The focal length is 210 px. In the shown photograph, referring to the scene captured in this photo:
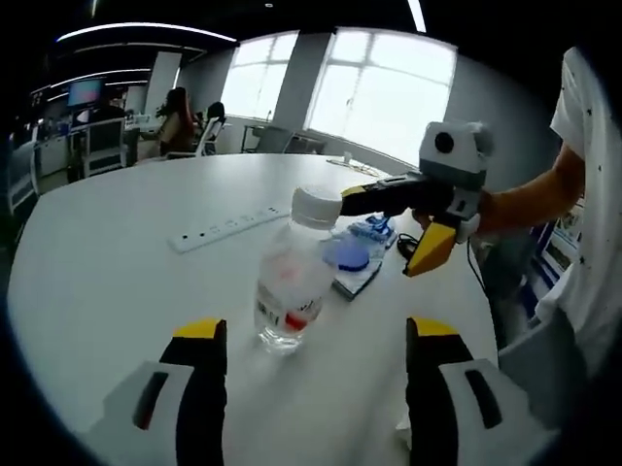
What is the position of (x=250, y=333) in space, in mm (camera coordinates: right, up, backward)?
(-77, -118, -207)

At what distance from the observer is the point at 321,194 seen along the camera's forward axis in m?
0.129

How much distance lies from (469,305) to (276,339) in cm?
43.4

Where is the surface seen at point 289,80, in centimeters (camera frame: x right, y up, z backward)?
(-43.0, 234.8, -252.2)

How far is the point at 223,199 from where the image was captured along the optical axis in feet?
1.562

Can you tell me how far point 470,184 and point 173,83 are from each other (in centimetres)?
630.5

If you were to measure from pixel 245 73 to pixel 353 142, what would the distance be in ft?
9.113

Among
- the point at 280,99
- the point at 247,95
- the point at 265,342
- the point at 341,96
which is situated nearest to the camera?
the point at 265,342

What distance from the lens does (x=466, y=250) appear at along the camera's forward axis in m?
0.647

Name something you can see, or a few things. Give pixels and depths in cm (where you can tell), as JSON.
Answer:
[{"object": "table", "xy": [117, 291]}, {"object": "bottle", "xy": [292, 282], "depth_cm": 13.7}]

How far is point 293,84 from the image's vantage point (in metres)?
2.512

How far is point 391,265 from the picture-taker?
0.420 meters

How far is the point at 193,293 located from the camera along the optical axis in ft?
0.739

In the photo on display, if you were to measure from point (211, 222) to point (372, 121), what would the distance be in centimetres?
247.2

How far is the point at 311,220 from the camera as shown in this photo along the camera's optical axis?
128 millimetres

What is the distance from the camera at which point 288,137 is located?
4.244ft

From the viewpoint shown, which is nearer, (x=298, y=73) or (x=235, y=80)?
(x=298, y=73)
